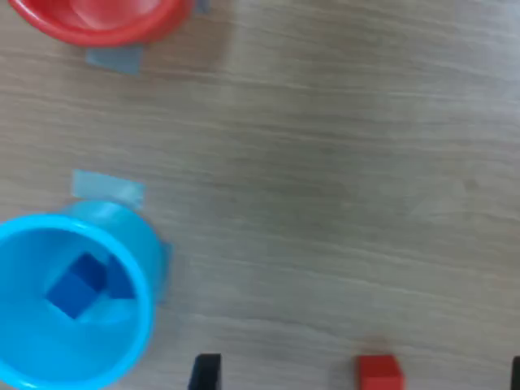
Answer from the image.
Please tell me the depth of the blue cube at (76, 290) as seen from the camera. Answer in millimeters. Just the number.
294

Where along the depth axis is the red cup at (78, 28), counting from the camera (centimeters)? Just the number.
22.5

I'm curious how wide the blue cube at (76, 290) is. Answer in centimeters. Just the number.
2.3

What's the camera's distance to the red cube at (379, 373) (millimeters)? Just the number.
318

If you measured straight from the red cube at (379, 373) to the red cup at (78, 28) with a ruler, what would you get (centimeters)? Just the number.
26.2

